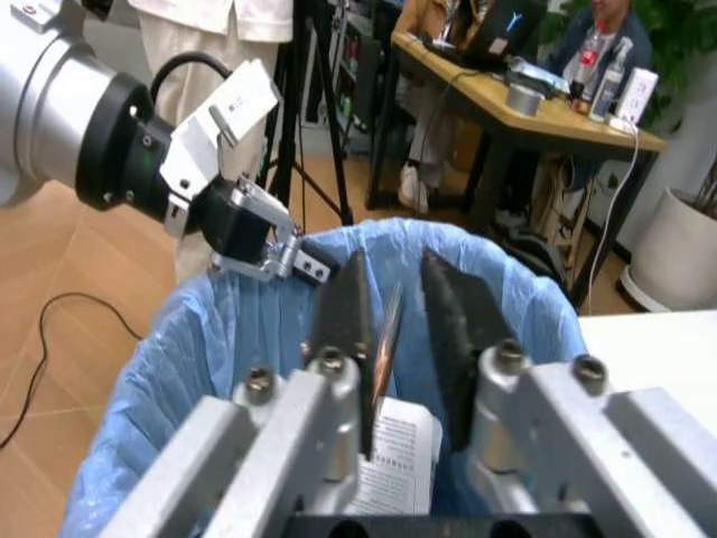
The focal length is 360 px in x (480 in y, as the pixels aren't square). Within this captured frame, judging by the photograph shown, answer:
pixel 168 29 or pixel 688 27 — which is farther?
pixel 688 27

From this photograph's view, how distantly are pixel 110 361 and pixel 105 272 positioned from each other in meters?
0.36

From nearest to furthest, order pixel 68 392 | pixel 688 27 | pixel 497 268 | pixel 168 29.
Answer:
pixel 497 268, pixel 168 29, pixel 68 392, pixel 688 27

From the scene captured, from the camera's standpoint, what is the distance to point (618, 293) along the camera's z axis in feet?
6.90

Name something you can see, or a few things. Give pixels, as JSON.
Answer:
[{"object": "thin wrapper", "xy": [387, 337]}]

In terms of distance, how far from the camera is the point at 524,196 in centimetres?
205.7

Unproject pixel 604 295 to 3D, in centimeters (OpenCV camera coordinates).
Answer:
(142.1, 8.8, 205.6)

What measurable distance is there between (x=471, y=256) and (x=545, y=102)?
1.39 m

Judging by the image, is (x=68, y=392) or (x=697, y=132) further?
(x=697, y=132)

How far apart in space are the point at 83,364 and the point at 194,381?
1139 mm

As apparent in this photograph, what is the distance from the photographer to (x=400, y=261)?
279mm

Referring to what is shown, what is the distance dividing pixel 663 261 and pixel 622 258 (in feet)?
2.05

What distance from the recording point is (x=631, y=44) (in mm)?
1225

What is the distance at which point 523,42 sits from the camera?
1.59m

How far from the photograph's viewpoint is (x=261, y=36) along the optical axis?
60.0cm

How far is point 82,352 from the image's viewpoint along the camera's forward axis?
43.79 inches

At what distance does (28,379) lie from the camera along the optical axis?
1.02m

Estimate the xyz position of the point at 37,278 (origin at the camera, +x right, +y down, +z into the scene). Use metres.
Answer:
(-1.123, 0.010, 1.260)
